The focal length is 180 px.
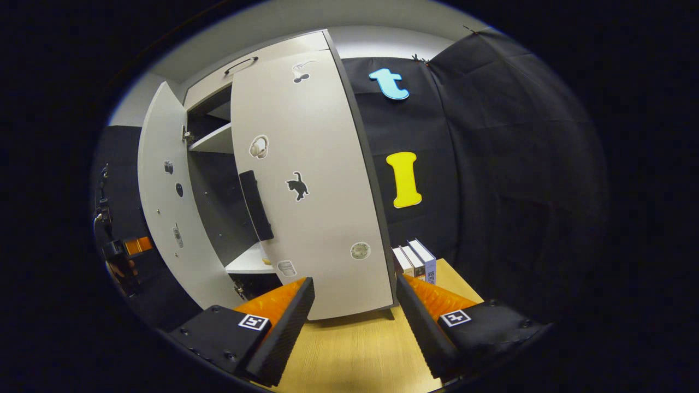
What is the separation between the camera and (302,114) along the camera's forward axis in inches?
12.21

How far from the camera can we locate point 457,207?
924mm

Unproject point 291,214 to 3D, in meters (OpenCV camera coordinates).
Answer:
(-0.120, 0.032, 0.344)

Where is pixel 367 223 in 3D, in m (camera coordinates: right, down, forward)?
(0.038, 0.055, 0.363)

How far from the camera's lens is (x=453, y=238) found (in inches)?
37.87

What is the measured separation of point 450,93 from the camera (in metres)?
0.694

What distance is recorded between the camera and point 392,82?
0.736m

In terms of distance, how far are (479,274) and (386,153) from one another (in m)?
1.029

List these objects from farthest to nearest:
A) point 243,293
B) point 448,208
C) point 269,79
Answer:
point 448,208 → point 243,293 → point 269,79

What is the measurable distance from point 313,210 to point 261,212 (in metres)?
0.105

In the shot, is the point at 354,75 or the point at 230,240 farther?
the point at 354,75

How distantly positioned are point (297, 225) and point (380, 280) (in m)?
0.257

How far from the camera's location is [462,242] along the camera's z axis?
0.933 meters

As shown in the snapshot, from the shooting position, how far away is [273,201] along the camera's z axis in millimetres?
337

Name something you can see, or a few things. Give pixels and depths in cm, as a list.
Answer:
- shelf (214, 140): 37.8 cm

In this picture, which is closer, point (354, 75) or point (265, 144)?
point (265, 144)

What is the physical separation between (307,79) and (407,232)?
0.888 meters

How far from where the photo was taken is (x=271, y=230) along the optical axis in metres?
0.317
